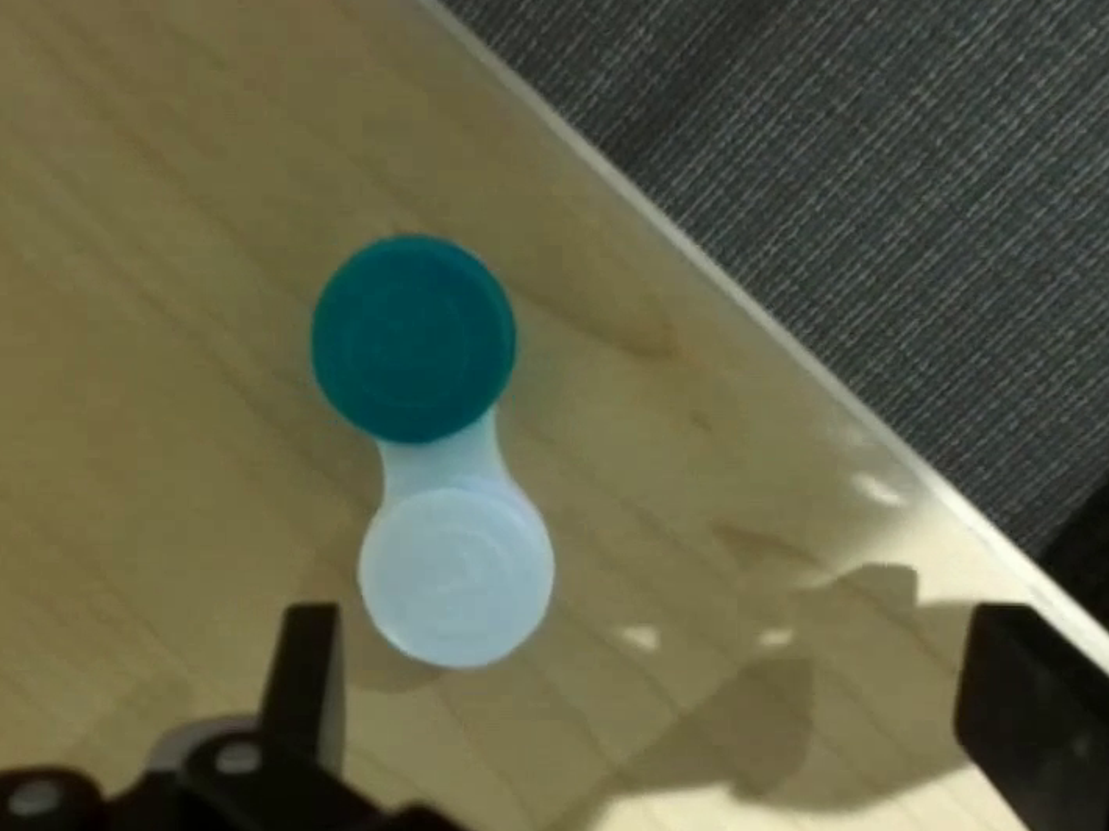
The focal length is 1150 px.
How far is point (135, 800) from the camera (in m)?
0.116
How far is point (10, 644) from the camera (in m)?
0.201
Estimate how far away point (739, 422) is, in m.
0.177
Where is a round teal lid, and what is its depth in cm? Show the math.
Location: (413, 316)
Edge pixels: (413, 236), (413, 442)
Span in pixels = 442 - 236 = 206 px
Real span: about 2.9 cm
Distance = focal length * real span / span in pixels = 1150 * 2.9 / 206 = 16.2 cm
